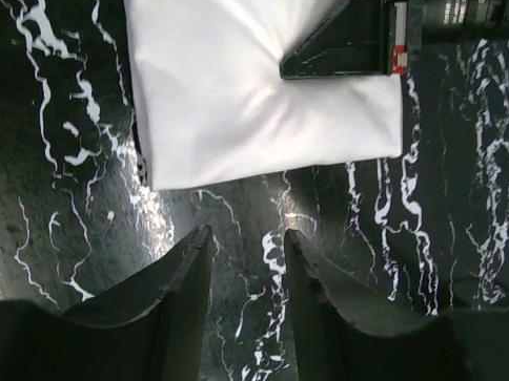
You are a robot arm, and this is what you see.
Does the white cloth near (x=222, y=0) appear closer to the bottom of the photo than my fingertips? No.
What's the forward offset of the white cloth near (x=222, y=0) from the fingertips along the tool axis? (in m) Approx. 0.222 meters.
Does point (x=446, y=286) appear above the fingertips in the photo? No.
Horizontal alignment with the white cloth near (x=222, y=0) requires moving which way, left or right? Hmm, left.
